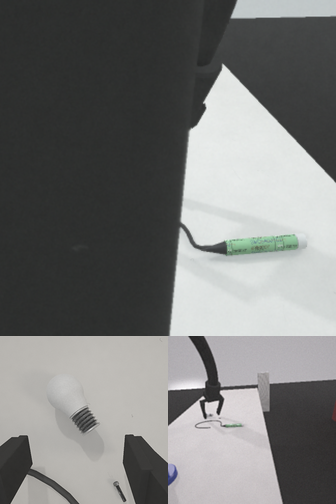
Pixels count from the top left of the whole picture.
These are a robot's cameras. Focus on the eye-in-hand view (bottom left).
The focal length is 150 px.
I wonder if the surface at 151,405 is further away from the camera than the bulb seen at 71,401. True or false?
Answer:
True
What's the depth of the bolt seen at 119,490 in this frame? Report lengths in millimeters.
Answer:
120 mm
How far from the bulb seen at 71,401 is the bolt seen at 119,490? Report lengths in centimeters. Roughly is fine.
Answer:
8 cm
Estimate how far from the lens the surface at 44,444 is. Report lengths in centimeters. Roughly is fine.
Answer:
13 cm
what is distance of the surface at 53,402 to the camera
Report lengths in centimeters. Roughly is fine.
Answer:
11 cm
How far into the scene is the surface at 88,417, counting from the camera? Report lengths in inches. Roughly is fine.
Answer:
4 in
